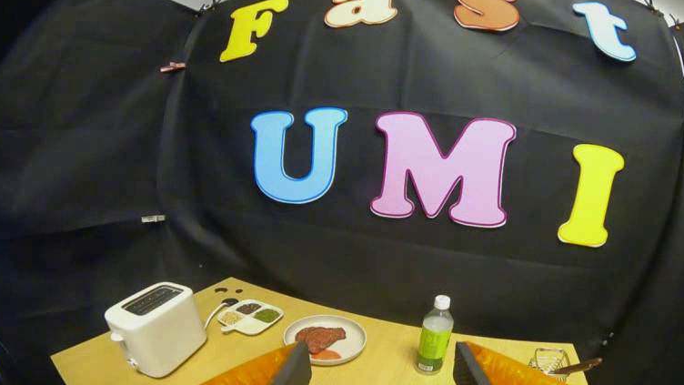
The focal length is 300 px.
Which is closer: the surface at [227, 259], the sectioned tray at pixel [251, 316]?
the sectioned tray at pixel [251, 316]
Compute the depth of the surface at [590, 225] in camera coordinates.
22.3 inches
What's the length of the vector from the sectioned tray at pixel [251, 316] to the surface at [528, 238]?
30.5 inches
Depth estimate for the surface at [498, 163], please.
25.6 inches
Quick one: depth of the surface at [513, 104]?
24.5 inches
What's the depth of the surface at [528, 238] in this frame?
25.0 inches
